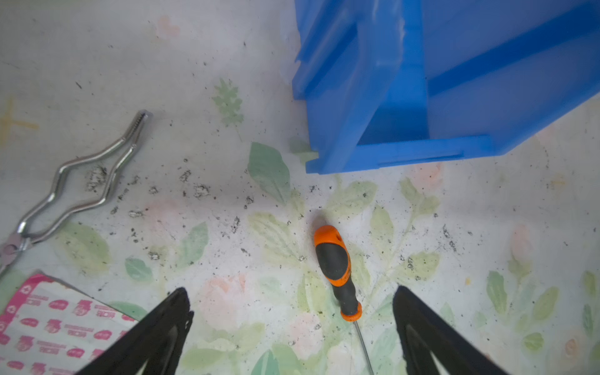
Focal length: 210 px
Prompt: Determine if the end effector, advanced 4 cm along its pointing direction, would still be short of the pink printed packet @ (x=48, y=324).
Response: no

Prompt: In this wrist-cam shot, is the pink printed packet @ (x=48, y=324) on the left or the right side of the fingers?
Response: Looks like left.

